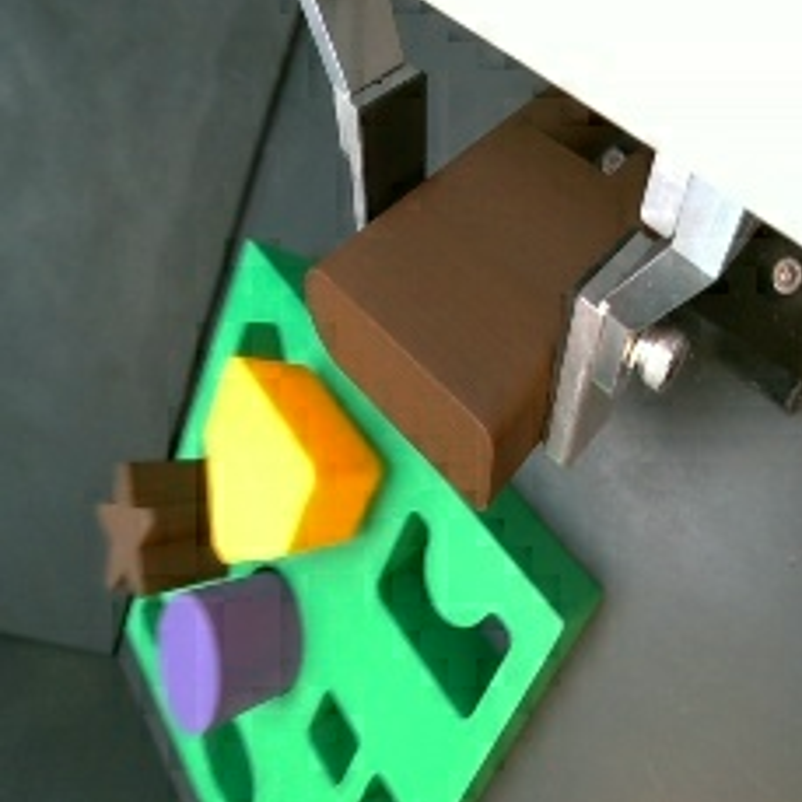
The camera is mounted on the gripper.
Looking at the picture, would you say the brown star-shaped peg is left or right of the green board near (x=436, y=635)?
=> left
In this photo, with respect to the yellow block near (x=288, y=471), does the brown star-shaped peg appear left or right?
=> left
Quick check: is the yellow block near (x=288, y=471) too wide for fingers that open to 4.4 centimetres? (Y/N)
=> Y
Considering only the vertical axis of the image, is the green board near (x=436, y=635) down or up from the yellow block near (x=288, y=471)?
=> down
